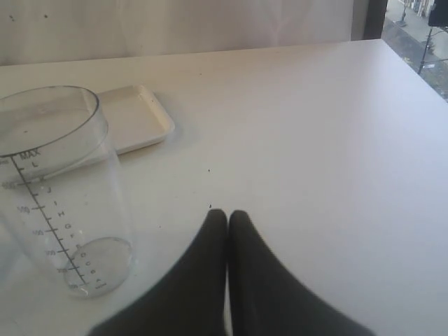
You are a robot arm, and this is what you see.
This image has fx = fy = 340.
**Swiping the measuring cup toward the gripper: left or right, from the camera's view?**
right

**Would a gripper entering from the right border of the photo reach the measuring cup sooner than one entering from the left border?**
no

